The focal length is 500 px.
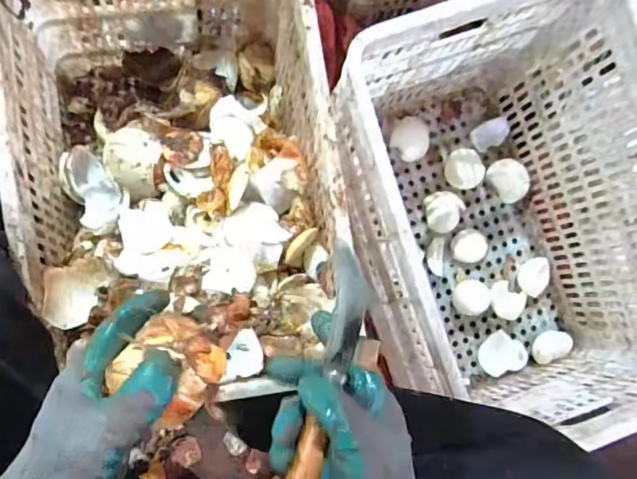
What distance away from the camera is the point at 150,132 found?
2.236 ft

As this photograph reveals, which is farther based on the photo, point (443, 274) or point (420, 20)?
point (443, 274)

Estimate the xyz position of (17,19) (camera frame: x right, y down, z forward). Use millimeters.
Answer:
(-359, -258, 596)

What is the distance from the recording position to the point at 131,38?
0.736 meters

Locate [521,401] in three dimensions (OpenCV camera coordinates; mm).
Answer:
(291, 239, 739)

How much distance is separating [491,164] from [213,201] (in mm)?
488

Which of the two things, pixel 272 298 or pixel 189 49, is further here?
pixel 189 49

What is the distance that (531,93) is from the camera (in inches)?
33.16

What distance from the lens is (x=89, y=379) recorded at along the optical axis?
1.075ft

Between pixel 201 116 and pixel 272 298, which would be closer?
pixel 272 298

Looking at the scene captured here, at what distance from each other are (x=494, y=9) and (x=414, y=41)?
0.096m

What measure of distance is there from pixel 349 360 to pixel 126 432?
17.6cm

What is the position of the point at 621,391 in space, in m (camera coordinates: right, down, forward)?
(0.392, 0.204, 0.684)

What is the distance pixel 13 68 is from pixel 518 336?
846mm

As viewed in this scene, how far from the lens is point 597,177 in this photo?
2.556ft

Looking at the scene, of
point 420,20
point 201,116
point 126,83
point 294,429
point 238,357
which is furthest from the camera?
point 126,83

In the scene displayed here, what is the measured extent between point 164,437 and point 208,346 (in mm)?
481

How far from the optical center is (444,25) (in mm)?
643

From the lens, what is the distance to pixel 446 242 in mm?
869

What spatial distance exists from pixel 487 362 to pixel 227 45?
648 mm

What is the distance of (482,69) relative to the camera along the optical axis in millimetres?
866

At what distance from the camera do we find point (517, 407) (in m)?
0.727

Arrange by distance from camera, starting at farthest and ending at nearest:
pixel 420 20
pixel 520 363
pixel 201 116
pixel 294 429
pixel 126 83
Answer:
pixel 520 363 → pixel 126 83 → pixel 201 116 → pixel 420 20 → pixel 294 429
